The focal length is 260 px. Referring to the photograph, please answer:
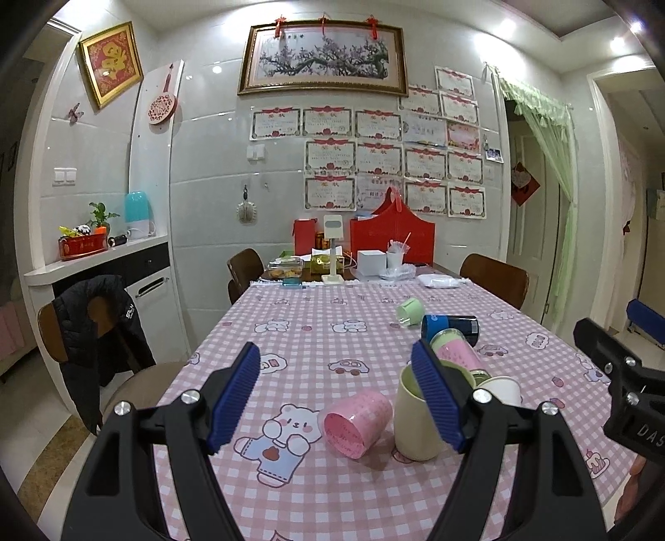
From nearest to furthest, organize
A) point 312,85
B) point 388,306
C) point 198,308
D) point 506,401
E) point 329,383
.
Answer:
1. point 506,401
2. point 329,383
3. point 388,306
4. point 312,85
5. point 198,308

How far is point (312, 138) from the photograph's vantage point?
4.024ft

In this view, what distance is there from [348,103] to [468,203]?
2.985ft

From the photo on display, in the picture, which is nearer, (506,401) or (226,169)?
(506,401)

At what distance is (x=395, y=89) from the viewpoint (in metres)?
1.14

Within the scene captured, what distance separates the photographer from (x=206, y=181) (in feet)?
4.10

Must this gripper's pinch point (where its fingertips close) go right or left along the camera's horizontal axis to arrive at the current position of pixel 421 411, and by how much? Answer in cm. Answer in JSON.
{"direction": "right", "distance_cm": 7.8}

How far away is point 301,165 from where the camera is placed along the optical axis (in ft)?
4.15

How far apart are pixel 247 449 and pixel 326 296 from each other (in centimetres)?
55.9

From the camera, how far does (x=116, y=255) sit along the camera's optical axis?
2.759ft

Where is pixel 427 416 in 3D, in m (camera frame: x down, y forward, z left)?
(0.125, 0.197, -0.084)

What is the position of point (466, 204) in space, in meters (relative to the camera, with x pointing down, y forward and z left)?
(-0.448, 1.357, -0.799)

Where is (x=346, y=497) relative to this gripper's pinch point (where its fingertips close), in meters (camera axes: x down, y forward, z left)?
(0.183, 0.056, -0.011)

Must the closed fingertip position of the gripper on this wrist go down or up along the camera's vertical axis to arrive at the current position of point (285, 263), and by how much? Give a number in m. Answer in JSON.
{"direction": "up", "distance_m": 0.094}

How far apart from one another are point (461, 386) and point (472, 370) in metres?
0.26

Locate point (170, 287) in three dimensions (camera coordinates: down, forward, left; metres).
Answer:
(0.052, 1.319, 0.994)

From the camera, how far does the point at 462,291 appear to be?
2.644ft

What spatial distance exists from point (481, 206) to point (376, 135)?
774 millimetres

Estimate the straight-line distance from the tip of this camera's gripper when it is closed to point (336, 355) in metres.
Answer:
0.34

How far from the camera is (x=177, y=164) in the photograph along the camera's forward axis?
120.3cm

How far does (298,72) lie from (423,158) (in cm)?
87.8

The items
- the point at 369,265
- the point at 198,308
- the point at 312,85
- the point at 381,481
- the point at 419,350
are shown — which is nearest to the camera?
the point at 419,350

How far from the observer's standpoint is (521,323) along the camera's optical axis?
0.54 m

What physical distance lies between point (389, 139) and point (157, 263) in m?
1.47

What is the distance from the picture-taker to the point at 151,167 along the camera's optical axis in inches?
45.67

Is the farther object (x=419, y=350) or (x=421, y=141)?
(x=421, y=141)

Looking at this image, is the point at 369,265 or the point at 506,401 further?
the point at 369,265
